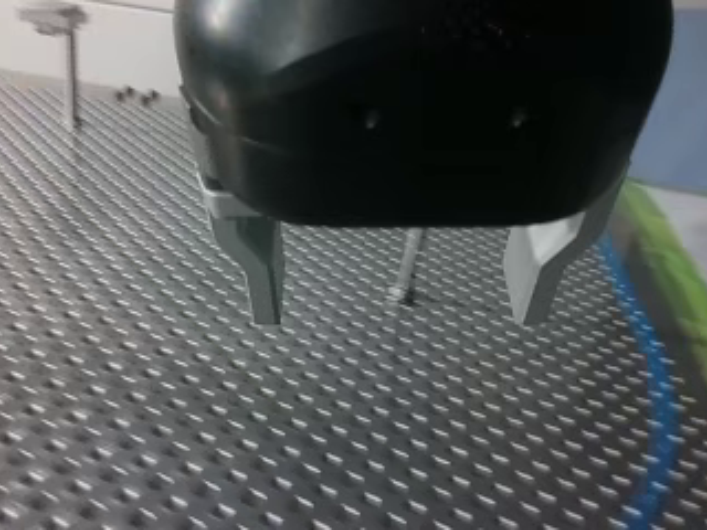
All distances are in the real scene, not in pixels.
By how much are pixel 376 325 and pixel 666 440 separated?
17.2 cm

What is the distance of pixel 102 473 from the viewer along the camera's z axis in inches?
11.04

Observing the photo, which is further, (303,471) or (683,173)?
(683,173)

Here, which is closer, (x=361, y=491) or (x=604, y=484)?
(x=361, y=491)

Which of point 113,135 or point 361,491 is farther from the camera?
point 113,135

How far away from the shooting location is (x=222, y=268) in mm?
453

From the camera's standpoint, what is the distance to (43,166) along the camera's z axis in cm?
56.6

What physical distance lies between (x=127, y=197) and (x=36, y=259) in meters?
0.120

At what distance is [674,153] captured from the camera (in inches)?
38.15

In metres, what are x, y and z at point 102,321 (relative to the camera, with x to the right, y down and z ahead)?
(-0.142, 0.032, 0.379)

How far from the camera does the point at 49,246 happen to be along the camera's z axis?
447 millimetres

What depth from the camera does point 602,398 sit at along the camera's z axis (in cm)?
38.3

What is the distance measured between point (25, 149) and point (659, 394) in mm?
539

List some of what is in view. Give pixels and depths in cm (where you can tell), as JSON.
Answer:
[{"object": "thin post", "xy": [407, 266], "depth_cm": 44.4}, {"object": "cable", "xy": [657, 387]}]

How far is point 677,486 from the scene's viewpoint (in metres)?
0.326

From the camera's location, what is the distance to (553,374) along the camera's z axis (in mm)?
398

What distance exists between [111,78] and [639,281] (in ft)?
3.468

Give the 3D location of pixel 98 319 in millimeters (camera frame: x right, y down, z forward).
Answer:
(-145, 31, 380)
